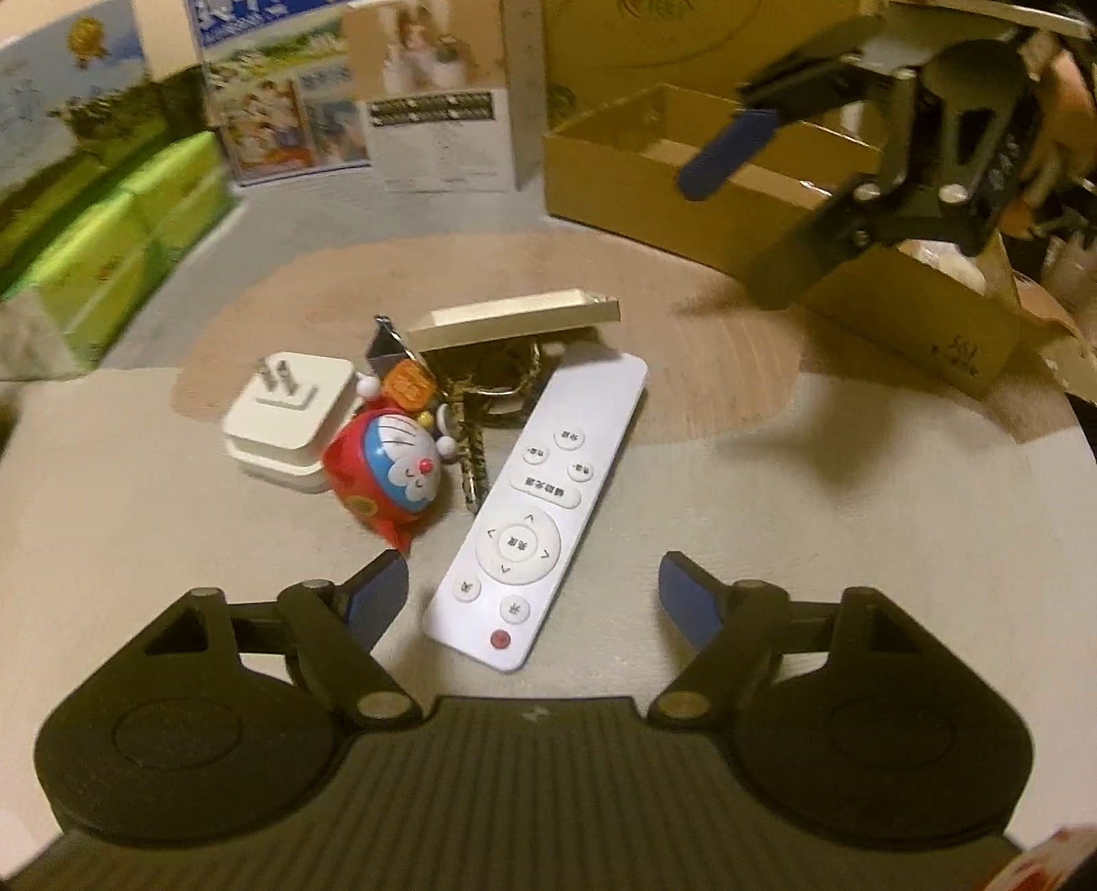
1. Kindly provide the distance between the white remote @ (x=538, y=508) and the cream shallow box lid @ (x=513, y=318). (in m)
approx 0.076 m
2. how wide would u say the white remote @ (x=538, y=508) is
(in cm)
Around 4.0 cm across.
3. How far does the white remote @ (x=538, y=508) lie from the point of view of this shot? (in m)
The camera is 0.188 m from the white remote @ (x=538, y=508).
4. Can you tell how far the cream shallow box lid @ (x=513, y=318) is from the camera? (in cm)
Its depth is about 20.3 cm.
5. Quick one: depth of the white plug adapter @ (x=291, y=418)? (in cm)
Depth: 20.6 cm.
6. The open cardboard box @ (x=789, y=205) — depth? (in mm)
Roughly 240 mm.
